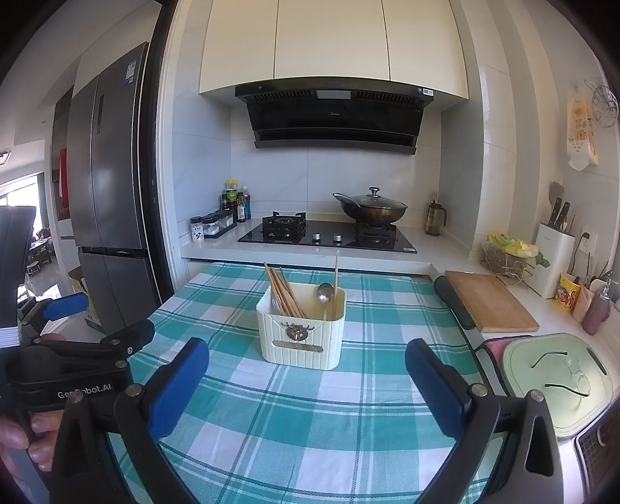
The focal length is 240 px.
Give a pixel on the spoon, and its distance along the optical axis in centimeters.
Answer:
[325,294], 49.8 centimeters

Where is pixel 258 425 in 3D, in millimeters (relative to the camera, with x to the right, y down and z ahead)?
(-77, 255, 322)

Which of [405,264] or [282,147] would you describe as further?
[282,147]

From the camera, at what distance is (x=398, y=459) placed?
0.25m

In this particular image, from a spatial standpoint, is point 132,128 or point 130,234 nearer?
point 132,128

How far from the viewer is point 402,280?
31.22 inches

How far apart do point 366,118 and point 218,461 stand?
132.9 centimetres

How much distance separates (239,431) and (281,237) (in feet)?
2.79

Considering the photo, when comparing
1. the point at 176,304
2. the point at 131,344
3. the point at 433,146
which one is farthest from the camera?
the point at 433,146

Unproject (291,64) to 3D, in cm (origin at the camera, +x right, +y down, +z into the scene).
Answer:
(-6.0, -87.3, 74.1)

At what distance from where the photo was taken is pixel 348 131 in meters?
1.06

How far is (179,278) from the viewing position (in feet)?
3.12

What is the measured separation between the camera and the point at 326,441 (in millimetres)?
297

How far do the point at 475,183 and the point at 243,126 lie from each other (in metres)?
1.28

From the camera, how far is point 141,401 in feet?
0.20

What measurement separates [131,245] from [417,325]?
1.21 meters

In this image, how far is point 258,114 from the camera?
1017 mm

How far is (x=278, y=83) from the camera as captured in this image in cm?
79.6

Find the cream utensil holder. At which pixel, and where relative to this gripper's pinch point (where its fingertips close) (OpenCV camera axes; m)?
[302,337], offset (-0.008, 0.087, 0.284)
